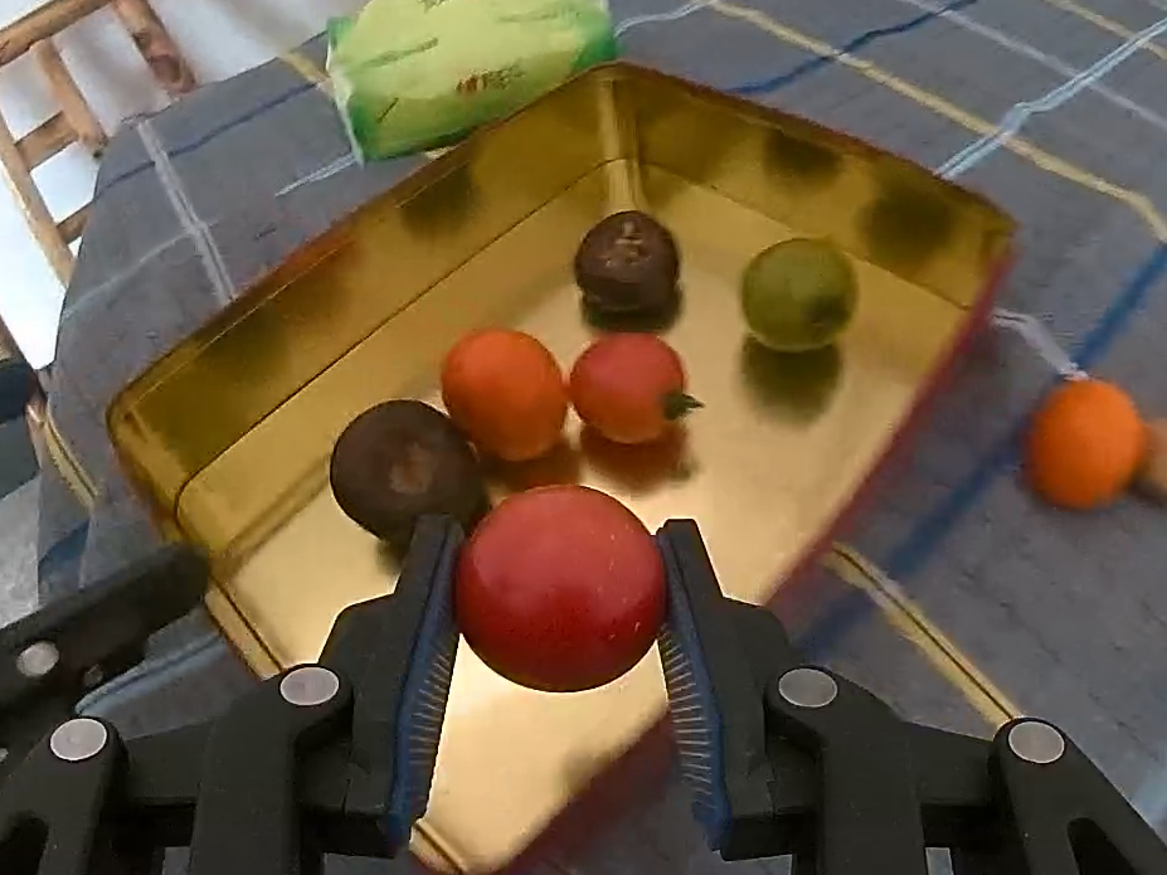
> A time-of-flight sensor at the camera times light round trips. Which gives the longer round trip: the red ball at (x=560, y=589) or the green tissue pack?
the green tissue pack
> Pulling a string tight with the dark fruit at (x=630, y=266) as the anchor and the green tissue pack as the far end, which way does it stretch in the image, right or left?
left
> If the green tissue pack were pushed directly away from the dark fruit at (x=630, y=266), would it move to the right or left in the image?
left
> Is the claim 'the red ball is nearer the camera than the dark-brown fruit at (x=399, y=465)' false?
no
